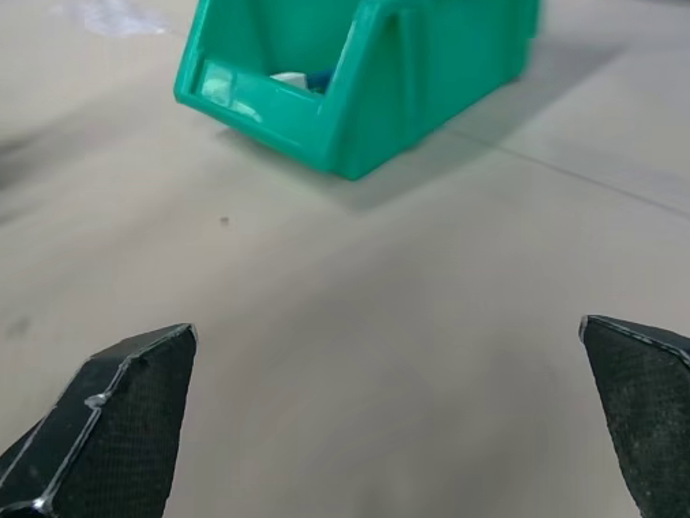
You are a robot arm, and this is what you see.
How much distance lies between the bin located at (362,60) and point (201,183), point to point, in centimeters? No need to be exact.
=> They're about 10 cm apart.
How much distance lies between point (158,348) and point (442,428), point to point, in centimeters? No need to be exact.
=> They're about 8 cm apart.
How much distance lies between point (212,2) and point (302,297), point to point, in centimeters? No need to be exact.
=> They're about 16 cm apart.
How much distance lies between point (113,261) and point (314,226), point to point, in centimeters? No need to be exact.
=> They're about 8 cm apart.
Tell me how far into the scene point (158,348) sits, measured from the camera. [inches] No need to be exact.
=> 3 in or so.
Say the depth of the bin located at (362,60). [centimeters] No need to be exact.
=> Looks like 20 cm.
